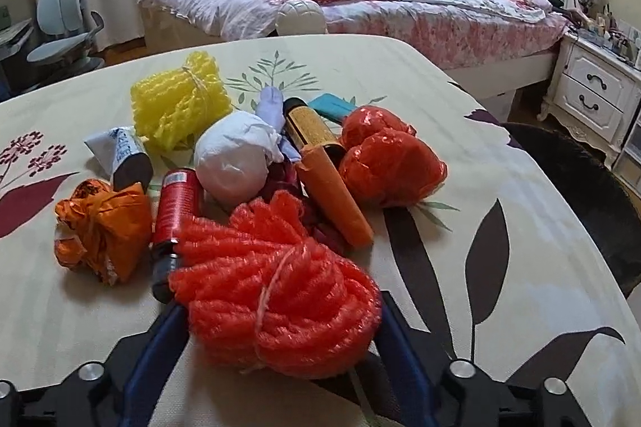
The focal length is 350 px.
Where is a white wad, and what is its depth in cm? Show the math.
Pixel: (235, 164)
Edges: (202, 134), (266, 179)
Span in pixels = sqrt((266 - 202)**2 + (179 - 134)**2) = 78 px
Real span ~ 3.7 cm
Distance = focal length * real span / span in pixels = 350 * 3.7 / 78 = 16.6 cm
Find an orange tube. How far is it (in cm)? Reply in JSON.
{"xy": [333, 195], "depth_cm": 15.2}
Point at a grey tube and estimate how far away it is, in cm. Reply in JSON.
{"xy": [123, 156], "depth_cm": 16.7}
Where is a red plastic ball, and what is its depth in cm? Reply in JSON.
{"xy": [390, 167], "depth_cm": 15.5}
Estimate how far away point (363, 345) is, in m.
0.097
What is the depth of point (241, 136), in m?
0.154
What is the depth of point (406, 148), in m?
0.151
